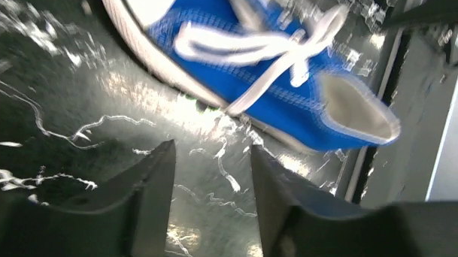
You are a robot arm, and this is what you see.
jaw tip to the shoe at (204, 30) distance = 3.4 in
